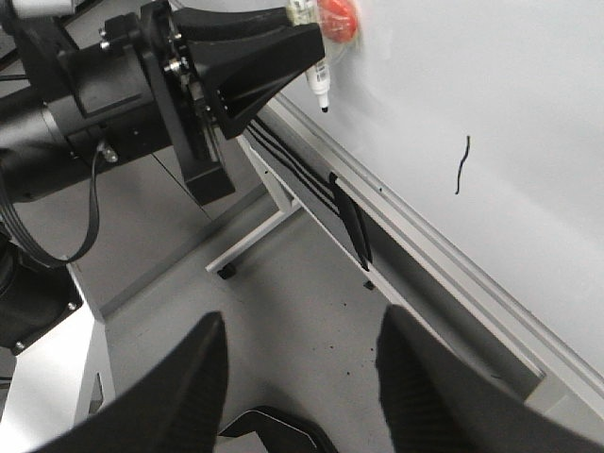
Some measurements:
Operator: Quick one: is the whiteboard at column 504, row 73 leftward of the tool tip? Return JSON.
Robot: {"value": false}
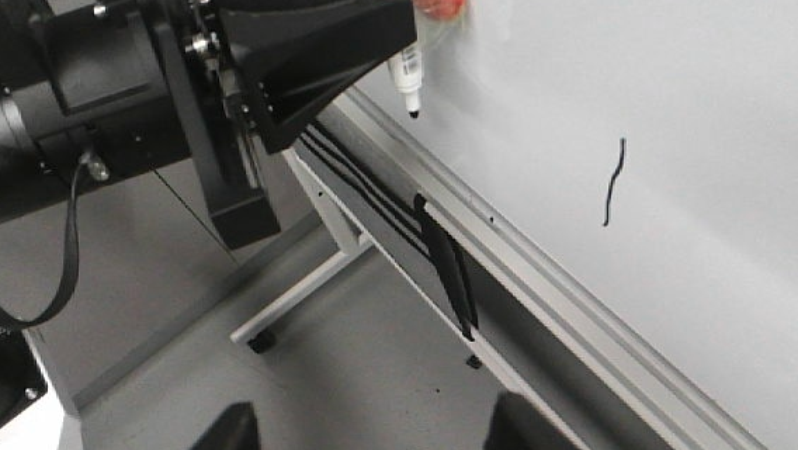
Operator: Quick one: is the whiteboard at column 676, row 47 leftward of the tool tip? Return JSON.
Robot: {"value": false}
